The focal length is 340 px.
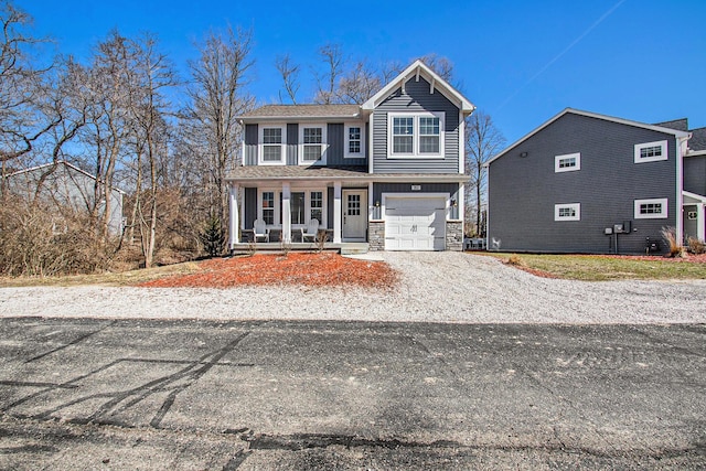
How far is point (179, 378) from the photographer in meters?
3.17

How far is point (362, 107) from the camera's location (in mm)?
13766

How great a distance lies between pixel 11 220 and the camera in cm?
1056

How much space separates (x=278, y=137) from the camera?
599 inches

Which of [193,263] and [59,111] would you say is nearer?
[193,263]

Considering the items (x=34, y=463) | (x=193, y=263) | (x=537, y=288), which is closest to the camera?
(x=34, y=463)

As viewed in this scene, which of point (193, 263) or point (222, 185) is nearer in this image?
point (193, 263)

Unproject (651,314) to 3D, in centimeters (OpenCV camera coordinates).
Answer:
(494, 131, 561)

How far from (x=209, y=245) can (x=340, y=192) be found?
833 cm

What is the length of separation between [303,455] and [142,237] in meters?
16.7

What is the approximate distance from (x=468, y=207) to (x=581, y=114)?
17336 millimetres

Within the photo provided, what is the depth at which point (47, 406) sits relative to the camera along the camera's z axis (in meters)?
2.68

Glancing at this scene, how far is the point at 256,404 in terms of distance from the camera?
107 inches

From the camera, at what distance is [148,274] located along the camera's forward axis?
10445 mm

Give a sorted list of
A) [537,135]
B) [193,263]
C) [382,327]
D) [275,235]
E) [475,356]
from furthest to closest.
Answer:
1. [537,135]
2. [275,235]
3. [193,263]
4. [382,327]
5. [475,356]

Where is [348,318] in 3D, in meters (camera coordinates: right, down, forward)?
(-0.08, 1.35, 5.51)

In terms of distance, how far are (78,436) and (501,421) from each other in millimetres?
2940

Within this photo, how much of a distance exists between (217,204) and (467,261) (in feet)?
58.7

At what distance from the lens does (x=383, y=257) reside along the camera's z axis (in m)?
11.6

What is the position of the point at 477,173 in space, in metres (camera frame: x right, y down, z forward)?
(12.26, -6.10, 33.47)

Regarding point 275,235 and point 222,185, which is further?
point 222,185

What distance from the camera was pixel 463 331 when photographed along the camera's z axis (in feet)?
15.6

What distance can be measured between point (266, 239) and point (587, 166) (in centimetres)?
1645
